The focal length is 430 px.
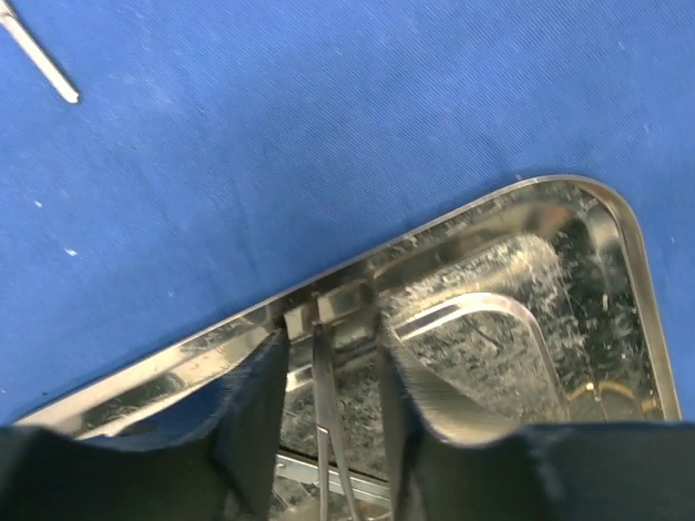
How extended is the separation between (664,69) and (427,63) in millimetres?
68

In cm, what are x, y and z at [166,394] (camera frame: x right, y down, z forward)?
(-6.4, 4.8, 15.4)

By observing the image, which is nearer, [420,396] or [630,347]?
[420,396]

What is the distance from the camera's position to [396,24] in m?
0.112

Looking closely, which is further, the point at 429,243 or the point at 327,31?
the point at 429,243

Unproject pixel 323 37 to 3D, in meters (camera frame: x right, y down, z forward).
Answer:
(-0.006, -0.058, 0.112)

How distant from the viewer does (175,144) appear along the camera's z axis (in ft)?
0.395

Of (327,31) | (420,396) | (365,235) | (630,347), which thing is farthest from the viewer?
(630,347)

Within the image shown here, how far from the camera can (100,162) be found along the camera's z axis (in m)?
0.121

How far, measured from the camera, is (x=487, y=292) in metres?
0.147

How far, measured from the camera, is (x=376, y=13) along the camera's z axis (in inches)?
4.37

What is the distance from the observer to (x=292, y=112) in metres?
0.119

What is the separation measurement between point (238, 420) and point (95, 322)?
85mm

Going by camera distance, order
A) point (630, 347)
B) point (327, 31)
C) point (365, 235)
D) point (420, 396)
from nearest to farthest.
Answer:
point (420, 396)
point (327, 31)
point (365, 235)
point (630, 347)

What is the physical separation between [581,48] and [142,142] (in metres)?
0.123

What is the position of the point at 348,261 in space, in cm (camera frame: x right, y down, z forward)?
(0.0, 0.0, 13.6)

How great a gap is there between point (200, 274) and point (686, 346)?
0.178m

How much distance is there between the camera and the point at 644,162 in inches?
5.06

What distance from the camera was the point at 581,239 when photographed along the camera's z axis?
0.138 metres

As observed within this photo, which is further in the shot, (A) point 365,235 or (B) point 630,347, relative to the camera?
(B) point 630,347

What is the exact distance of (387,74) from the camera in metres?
0.116

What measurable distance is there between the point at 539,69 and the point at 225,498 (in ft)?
0.417

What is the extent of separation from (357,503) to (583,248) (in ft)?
0.449
